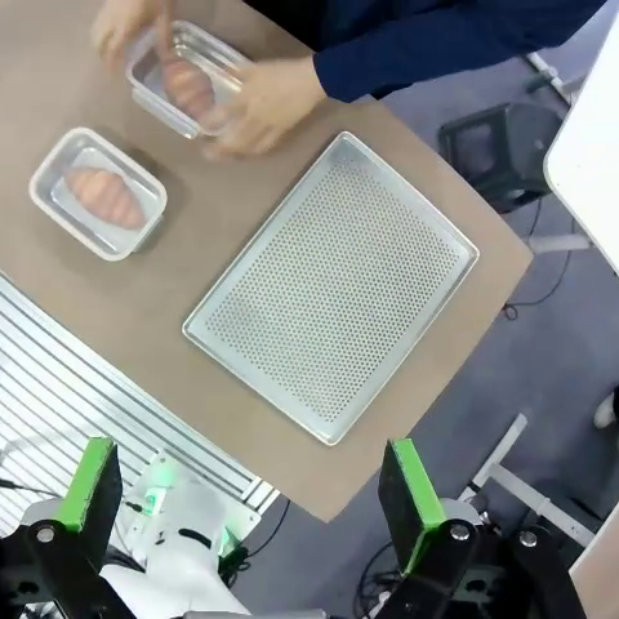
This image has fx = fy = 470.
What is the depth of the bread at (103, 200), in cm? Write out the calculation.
Actual span ≈ 6.9 cm
Edges: (91, 213), (124, 180)
Span in pixels = √((124 - 91)² + (213 - 180)²) = 47 px
Distance = focal length × actual span / span in pixels = 470 × 6.9 / 47 = 69.0 cm
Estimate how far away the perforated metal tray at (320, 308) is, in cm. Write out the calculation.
Actual span ≈ 41.0 cm
Edges: (255, 390), (416, 189)
Span in pixels = √((416 - 255)² + (390 - 189)²) = 258 px
Distance = focal length × actual span / span in pixels = 470 × 41.0 / 258 = 74.7 cm
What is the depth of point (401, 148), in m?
0.701
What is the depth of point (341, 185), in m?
0.699
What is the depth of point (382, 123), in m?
0.696
